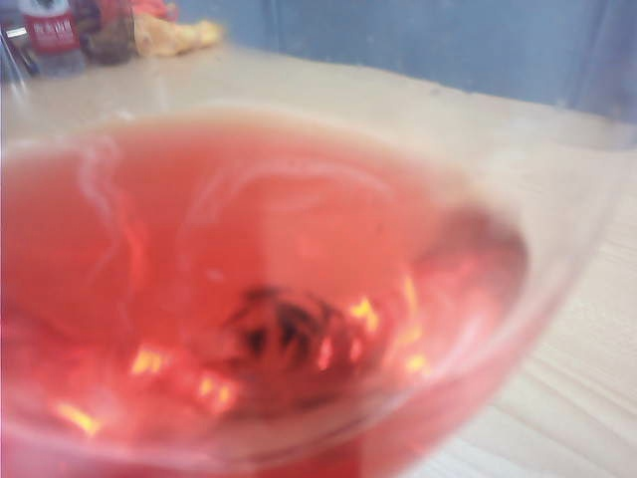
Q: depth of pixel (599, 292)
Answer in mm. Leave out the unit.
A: 266
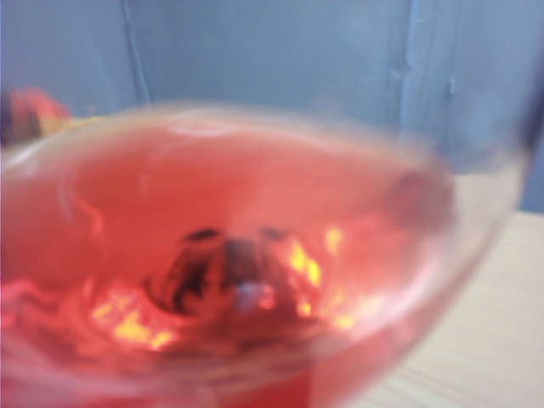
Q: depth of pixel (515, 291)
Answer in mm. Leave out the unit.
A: 386
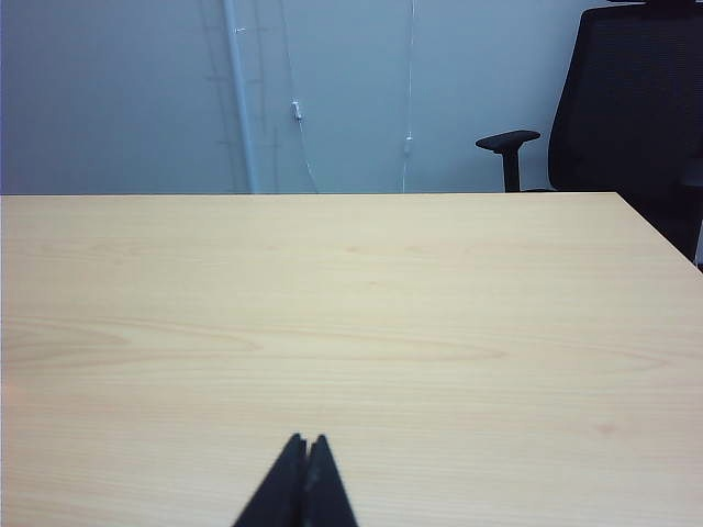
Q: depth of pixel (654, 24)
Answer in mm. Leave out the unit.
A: 1337
